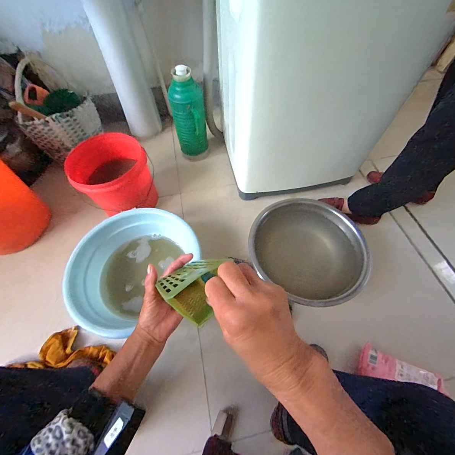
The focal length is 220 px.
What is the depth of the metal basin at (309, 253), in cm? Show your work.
Opposite edges: (249, 255), (370, 255)
True size: about 40.0 cm
Size in the image = 370 - 249 = 121 px
Depth = focal length * true size / size in the image = 220 * 40.0 / 121 = 72.7 cm
